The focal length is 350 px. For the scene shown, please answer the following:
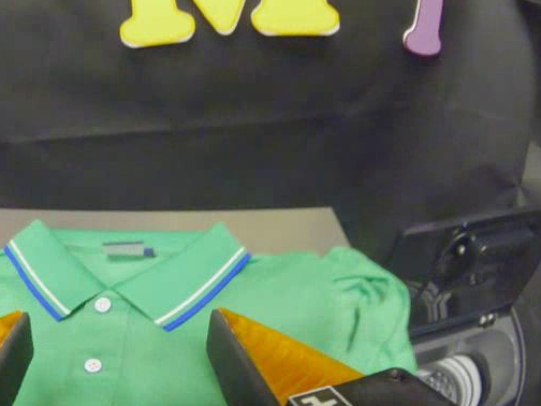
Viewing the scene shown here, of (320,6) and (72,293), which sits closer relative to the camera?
(72,293)

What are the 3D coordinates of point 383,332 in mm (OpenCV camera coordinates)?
(80, 90, 196)

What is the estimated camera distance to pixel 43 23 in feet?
1.255

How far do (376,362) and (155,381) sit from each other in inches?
4.96

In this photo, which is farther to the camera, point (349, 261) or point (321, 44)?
point (321, 44)

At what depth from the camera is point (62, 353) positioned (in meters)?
0.149

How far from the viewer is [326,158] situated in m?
0.712

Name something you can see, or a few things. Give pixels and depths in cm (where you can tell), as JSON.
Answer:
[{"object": "open-lidded washing machine", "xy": [468, 330]}, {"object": "desk", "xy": [289, 228], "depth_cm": 30.7}, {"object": "green polo shirt", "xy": [128, 373], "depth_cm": 15.0}]

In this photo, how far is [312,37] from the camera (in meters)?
0.534

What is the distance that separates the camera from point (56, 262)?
19.7cm

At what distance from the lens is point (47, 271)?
0.189m

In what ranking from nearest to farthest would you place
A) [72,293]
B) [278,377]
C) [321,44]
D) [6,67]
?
[278,377], [72,293], [6,67], [321,44]

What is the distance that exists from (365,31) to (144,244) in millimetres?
576

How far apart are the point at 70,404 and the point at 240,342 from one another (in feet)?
0.313

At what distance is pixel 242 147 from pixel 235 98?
0.361ft

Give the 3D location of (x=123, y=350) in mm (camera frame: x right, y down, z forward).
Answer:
(-72, 95, 162)

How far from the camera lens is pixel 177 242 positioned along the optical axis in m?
0.259

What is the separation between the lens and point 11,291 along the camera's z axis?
0.174m
